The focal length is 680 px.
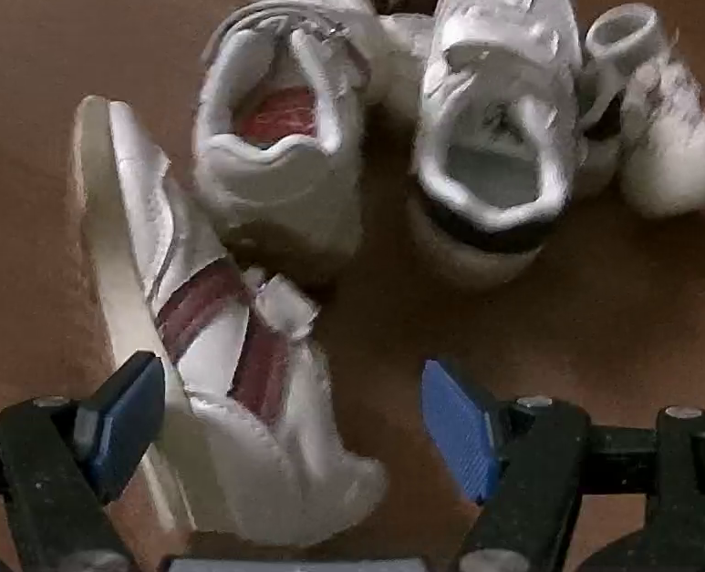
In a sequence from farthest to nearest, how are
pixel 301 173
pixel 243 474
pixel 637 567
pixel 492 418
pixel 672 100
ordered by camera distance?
pixel 672 100, pixel 301 173, pixel 243 474, pixel 492 418, pixel 637 567

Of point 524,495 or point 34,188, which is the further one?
point 34,188

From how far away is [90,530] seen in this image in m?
0.068

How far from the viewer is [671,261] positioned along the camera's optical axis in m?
0.341

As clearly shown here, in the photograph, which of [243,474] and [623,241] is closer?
[243,474]

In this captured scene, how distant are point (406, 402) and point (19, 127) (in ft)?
0.683

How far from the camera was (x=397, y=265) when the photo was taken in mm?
293

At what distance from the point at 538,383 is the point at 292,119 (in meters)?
0.147

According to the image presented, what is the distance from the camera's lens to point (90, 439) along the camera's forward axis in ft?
0.312

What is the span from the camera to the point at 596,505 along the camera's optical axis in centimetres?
25.0

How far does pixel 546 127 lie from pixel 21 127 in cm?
22.9

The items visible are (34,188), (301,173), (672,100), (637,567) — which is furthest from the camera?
(672,100)

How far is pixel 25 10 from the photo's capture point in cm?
32.7

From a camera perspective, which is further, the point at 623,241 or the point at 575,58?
the point at 623,241

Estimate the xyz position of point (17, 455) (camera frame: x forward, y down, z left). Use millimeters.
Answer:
(82, 24, 44)

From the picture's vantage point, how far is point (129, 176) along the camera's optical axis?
0.608ft

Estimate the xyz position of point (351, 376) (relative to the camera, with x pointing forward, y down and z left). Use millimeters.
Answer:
(259, 34, 0)

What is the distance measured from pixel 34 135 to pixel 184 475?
207 mm

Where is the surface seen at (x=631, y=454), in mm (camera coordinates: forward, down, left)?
(95, 26, -42)

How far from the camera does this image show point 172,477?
0.463 ft

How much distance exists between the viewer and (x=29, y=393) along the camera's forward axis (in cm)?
22.1

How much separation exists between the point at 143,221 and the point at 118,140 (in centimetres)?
3.2
